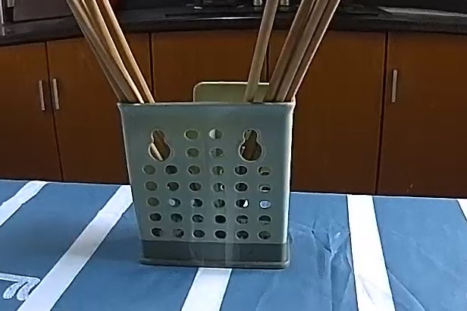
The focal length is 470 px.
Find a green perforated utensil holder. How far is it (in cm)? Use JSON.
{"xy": [209, 165], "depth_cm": 35.5}
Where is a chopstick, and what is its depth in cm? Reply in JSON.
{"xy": [268, 15], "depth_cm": 28.7}
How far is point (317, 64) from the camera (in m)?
1.458
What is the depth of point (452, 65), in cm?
145.0
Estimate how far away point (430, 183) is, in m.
1.618
